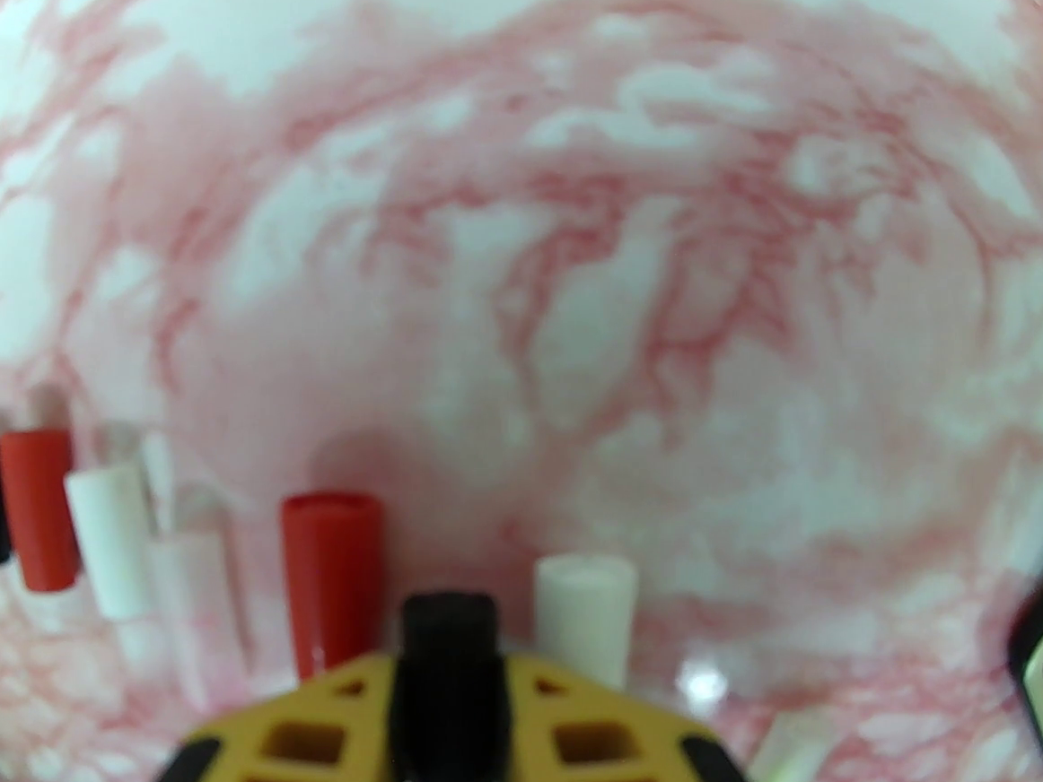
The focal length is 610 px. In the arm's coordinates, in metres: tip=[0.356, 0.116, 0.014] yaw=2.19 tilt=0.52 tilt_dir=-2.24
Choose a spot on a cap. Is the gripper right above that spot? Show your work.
Cap: at (449, 705)
Where the gripper would land: (466, 689)
Error right in the image ≈ -0.002 m
Error up in the image ≈ 0.001 m
Image right, in the arm's axes = (cos(yaw), sin(yaw)) = (cos(2.19), sin(2.19)) = (-0.580, 0.814)
Image up, in the arm's axes = (-sin(yaw), cos(yaw)) = (-0.814, -0.580)
Move = error right × image right + error up × image up = -0.002 × (-0.580, 0.814) + 0.001 × (-0.814, -0.580) = (0.000, -0.002) m
New position = tip + move = (0.356, 0.116) + (0.000, -0.002) = (0.356, 0.114) m
Distance to move = √(0.000² + (-0.002)²) = 0.002 m
Lined up (within 0.02 m)? 0.002 < 0.02, so yes
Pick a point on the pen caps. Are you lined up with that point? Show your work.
Pen caps: at (39, 508)
Where the gripper would land: (466, 689)
Error right in the image ≈ -0.096 m
Error up in the image ≈ 0.023 m
Image right, in the arm's axes = (cos(yaw), sin(yaw)) = (cos(2.19), sin(2.19)) = (-0.580, 0.814)
Image up, in the arm's axes = (-sin(yaw), cos(yaw)) = (-0.814, -0.580)
Move = error right × image right + error up × image up = -0.096 × (-0.580, 0.814) + 0.023 × (-0.814, -0.580) = (0.037, -0.091) m
New position = tip + move = (0.356, 0.116) + (0.037, -0.091) = (0.393, 0.025) m
Distance to move = √(0.037² + (-0.091)²) = 0.098 m
Lined up (within 0.02 m)? 0.098 ≥ 0.02, so no
